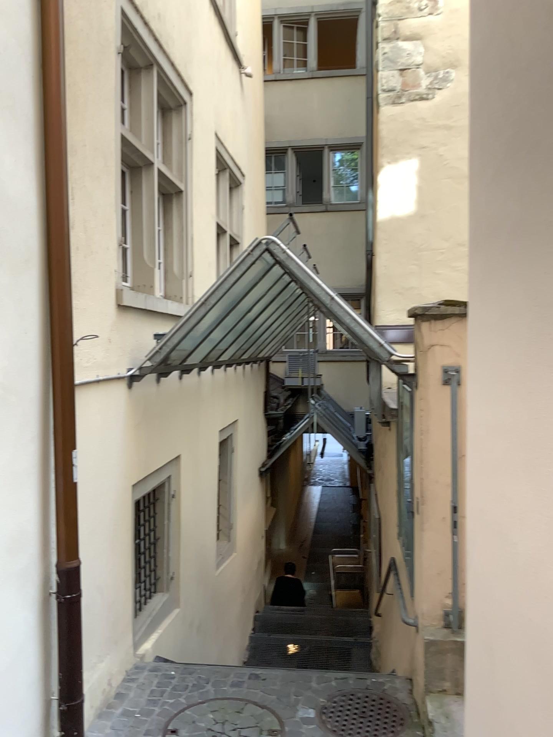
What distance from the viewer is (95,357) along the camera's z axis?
137 inches

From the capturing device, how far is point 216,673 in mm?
3916

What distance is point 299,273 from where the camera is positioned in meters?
3.82

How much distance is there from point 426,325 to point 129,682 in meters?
2.81

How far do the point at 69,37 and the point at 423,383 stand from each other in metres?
2.51

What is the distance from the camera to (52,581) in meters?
2.69

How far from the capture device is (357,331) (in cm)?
395

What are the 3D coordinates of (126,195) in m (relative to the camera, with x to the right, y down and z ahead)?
(-1.00, -1.13, 4.06)

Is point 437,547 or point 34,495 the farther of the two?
point 437,547

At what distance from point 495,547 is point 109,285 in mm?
2763

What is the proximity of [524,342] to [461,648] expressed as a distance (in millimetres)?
2410

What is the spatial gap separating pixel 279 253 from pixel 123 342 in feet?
3.74

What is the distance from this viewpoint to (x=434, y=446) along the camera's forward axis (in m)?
3.38

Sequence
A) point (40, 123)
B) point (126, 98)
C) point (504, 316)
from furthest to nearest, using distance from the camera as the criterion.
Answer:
point (126, 98)
point (40, 123)
point (504, 316)

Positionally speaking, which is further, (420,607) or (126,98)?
(126,98)

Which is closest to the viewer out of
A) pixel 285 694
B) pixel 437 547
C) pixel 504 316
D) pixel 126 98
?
pixel 504 316

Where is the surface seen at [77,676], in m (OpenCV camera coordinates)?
(-0.96, 1.49, 2.94)

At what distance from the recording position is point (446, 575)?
342 cm

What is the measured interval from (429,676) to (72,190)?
10.7 ft

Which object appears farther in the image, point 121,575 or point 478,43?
point 121,575

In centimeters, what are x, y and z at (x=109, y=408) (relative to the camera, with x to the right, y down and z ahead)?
(-101, 26, 369)

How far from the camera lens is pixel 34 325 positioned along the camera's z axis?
2.60 meters

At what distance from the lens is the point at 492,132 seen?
5.54ft
